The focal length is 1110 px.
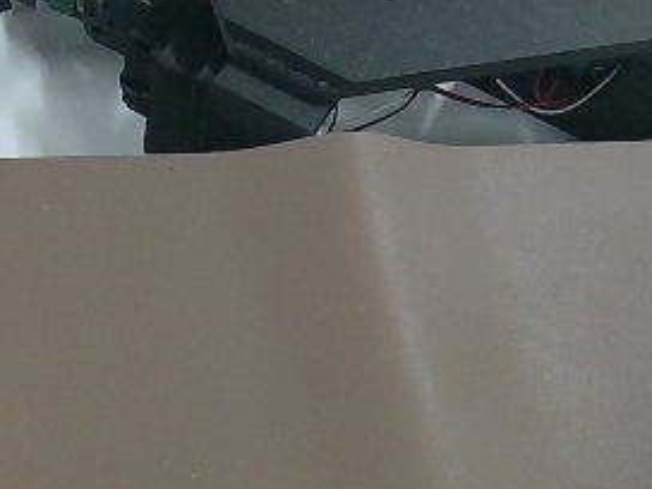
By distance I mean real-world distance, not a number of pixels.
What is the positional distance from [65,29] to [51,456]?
0.32m

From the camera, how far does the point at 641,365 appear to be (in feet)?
1.55

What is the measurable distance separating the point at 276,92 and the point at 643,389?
19.9 centimetres

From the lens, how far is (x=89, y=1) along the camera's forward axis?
58.4 centimetres

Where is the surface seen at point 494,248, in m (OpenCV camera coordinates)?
(0.071, 0.002, 0.491)

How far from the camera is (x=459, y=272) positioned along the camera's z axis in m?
0.48

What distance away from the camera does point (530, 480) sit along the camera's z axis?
43.5cm

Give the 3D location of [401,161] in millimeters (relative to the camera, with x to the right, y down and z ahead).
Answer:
(33, -36, 506)

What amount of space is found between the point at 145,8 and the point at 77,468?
0.862 ft

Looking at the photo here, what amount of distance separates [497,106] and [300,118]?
0.16 m

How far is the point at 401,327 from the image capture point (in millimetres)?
460

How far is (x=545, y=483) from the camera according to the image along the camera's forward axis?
0.43 meters

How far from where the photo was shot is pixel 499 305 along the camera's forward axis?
1.560ft

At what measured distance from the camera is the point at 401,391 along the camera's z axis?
17.47 inches

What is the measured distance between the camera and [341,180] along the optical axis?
493 millimetres

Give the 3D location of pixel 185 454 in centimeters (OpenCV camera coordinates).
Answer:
(-5.2, 7.8, 41.0)

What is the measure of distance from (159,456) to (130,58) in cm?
23.3

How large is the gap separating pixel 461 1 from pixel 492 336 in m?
0.16
